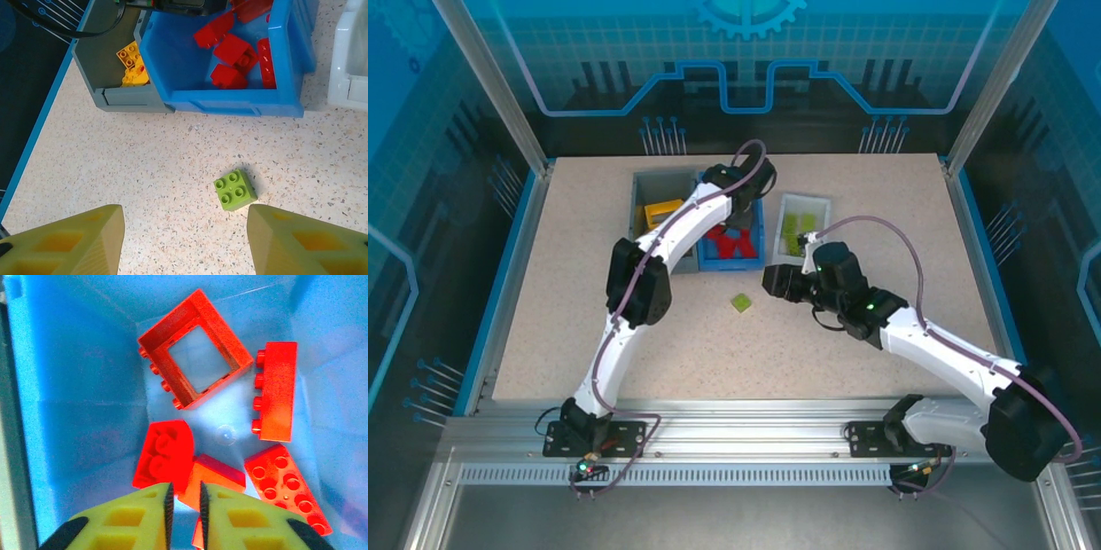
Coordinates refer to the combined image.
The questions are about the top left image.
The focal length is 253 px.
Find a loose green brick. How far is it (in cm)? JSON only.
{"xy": [235, 189], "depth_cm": 24.5}
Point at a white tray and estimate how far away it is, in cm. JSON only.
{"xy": [361, 51], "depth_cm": 21.2}
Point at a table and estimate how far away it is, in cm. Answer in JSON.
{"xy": [136, 160], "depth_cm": 37.6}
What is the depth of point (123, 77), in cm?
41.1
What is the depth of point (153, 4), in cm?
18.4
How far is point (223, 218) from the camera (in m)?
0.266
